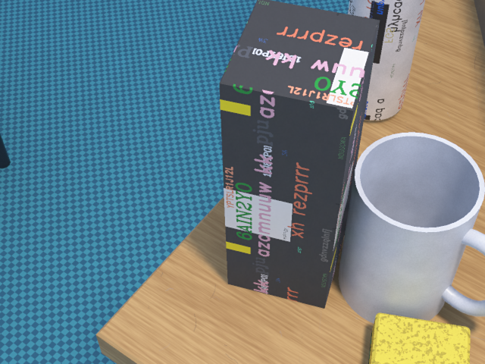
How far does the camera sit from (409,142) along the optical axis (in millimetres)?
477

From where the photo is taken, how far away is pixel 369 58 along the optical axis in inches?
15.93

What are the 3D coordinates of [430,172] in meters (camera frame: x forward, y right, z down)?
(0.493, 0.118, -0.006)

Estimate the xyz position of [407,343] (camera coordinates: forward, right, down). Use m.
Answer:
(0.477, 0.100, 0.098)

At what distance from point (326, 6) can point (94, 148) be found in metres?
0.658

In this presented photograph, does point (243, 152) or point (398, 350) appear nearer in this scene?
point (243, 152)

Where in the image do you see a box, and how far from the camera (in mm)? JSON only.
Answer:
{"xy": [292, 145], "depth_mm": 407}

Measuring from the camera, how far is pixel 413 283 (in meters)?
0.469

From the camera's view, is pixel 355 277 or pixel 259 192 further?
pixel 355 277

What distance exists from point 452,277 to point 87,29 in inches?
56.93

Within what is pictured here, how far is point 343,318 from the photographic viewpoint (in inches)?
20.38

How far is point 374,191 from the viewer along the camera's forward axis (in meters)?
0.507

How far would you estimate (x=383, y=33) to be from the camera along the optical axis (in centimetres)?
55.5

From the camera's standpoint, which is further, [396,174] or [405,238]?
[396,174]

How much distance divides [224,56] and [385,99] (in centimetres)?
115.1

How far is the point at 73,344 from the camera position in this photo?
4.228 feet

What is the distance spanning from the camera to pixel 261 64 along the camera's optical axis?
15.59 inches

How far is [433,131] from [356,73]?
250 millimetres
